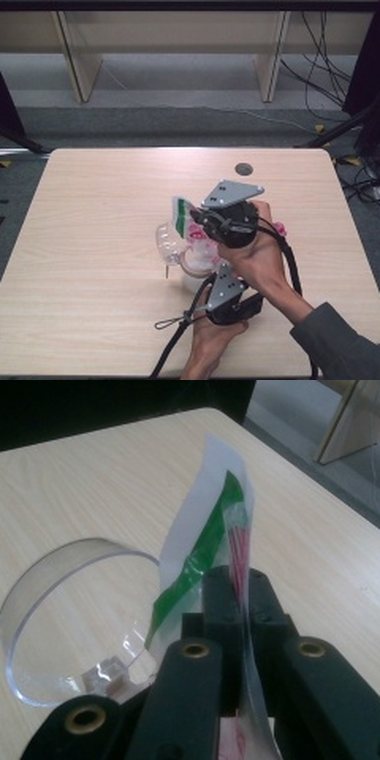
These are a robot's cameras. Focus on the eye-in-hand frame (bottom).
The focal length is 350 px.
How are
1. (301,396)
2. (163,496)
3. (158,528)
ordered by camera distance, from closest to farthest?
(158,528) → (163,496) → (301,396)

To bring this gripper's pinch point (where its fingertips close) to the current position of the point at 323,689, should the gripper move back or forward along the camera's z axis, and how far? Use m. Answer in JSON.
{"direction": "back", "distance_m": 0.054}

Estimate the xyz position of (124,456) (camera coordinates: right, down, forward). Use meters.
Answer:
(-0.090, -0.155, 0.473)

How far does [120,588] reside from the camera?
33.9 centimetres

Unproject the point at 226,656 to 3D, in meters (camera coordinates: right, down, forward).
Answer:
(0.009, 0.020, 0.079)

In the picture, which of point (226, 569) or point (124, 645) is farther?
point (124, 645)

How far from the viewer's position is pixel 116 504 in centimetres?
41.2

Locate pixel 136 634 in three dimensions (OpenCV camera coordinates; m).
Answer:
(-0.027, 0.032, 0.175)

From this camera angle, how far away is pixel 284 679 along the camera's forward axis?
0.067m

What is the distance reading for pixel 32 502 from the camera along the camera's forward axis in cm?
39.3

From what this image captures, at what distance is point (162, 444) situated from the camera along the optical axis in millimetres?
505

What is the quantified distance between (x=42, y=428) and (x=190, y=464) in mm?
372

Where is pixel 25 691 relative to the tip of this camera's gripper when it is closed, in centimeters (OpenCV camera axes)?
(-7.5, 4.0, 2.3)

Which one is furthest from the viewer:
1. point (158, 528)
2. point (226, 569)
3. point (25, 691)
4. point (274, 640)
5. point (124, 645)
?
point (158, 528)

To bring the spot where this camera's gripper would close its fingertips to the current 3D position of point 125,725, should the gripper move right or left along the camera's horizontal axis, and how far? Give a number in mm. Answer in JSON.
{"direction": "left", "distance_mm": 23}

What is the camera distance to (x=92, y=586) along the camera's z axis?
0.336m

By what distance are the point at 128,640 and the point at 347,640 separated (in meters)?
0.247

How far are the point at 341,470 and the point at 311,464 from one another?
0.556 feet

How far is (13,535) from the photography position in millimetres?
360

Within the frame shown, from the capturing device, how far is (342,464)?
1.856 meters

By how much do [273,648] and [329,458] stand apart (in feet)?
6.470

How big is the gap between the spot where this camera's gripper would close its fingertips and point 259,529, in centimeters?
32.4

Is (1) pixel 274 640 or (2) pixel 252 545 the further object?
(2) pixel 252 545

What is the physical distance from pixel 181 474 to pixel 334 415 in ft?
4.797

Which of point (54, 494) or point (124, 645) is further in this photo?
point (54, 494)

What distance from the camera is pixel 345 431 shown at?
5.569 ft

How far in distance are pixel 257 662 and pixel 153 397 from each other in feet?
2.934
